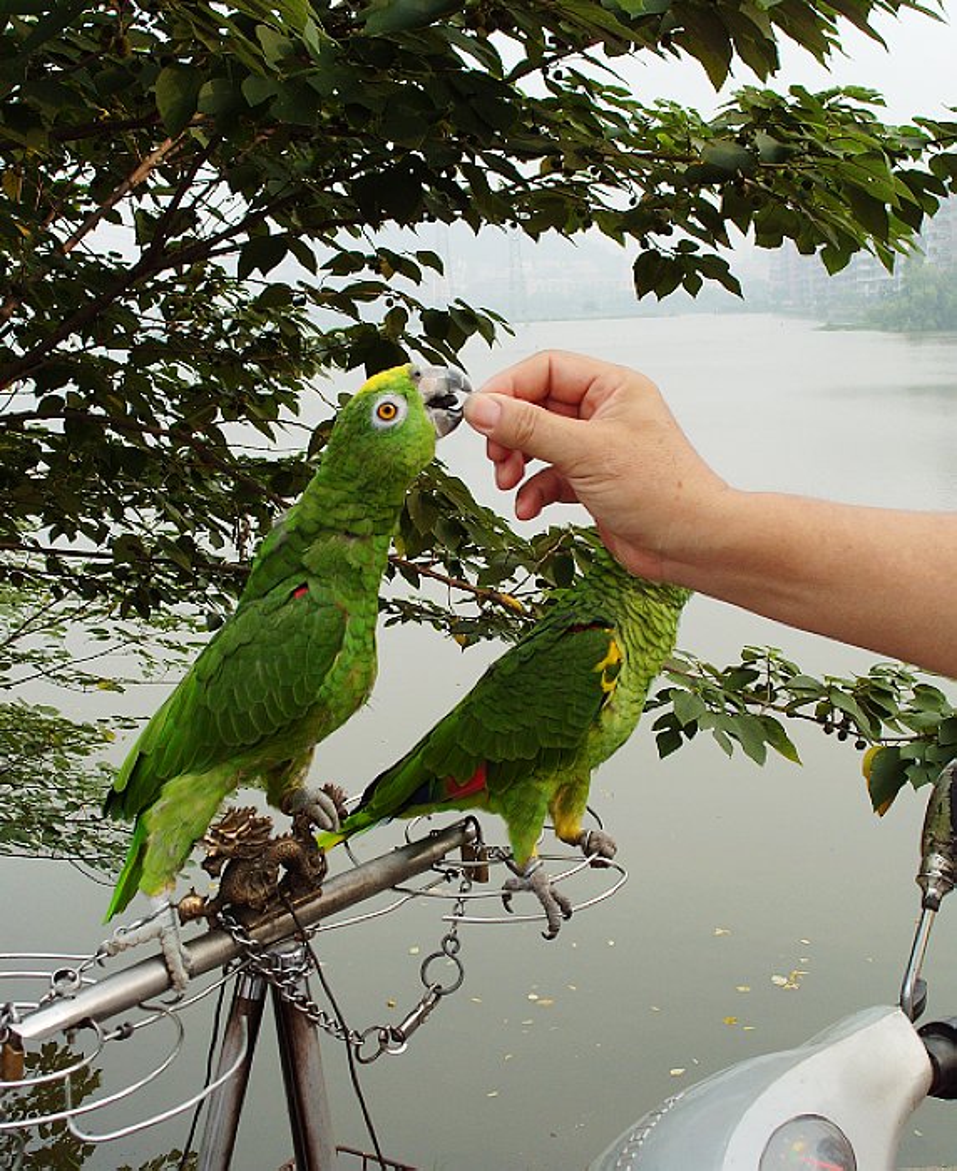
<question>Between the green parrot seen at (x=281, y=646) and the chrome metal rod seen at (x=228, y=949), how far is it, in centimetres? Answer in JSON.</question>
<answer>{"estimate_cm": 17}</answer>
<question>Okay, and how long is the green parrot seen at (x=281, y=646), in centimetres? Answer in JSON.</question>
<answer>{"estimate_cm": 36}</answer>
<question>What distance separates the green parrot seen at (x=281, y=646) from the camera, in centimetres? Answer in JSON.</question>
<answer>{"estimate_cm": 101}</answer>
